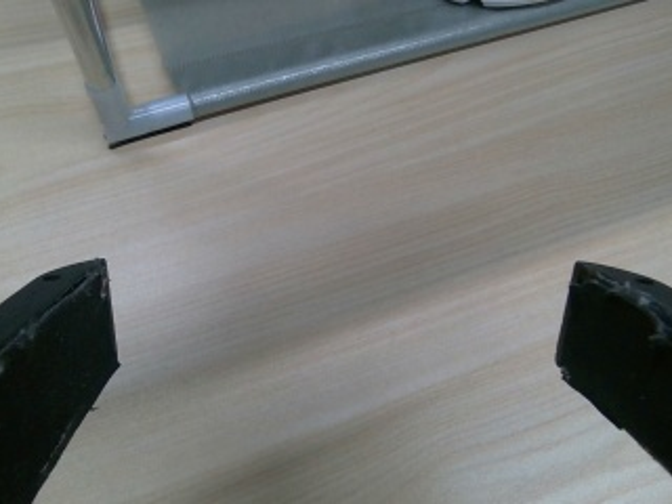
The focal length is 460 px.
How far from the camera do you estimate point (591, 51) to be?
0.231 meters

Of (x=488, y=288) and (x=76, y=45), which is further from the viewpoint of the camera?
(x=488, y=288)

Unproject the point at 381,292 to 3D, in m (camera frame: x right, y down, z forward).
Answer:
(0.015, 0.014, 0.163)

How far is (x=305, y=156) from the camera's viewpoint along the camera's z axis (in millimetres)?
186

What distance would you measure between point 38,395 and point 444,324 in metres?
0.126

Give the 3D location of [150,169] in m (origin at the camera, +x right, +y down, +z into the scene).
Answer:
(-0.074, -0.033, 0.176)

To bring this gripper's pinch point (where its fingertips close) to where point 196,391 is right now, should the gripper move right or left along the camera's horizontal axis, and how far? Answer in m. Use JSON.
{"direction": "left", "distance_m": 0.043}

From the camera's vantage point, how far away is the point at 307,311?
0.157 meters

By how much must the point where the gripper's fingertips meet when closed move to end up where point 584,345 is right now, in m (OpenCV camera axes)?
(0.046, 0.010, -0.026)

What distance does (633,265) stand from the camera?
0.587ft

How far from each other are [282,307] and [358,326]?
0.027m

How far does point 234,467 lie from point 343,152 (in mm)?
124

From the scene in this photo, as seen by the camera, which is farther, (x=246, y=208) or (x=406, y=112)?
(x=406, y=112)

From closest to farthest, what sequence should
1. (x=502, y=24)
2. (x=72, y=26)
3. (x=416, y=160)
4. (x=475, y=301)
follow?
(x=72, y=26), (x=475, y=301), (x=416, y=160), (x=502, y=24)

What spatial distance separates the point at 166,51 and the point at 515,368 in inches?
7.60

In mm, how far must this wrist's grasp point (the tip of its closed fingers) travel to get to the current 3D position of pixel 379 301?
51

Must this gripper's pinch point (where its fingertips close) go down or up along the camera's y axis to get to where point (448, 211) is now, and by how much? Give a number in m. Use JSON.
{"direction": "up", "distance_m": 0.023}

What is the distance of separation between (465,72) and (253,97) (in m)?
0.100

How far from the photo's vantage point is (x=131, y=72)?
197 millimetres

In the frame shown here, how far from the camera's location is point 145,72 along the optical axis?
197mm

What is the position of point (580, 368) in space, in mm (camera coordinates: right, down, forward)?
(46, 22, 90)

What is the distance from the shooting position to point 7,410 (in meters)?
0.056

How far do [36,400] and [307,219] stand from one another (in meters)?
0.120

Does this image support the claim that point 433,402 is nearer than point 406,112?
Yes

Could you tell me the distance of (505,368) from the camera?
0.511 feet

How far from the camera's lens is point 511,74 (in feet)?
0.719

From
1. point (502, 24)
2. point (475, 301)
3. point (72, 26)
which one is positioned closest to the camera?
point (72, 26)
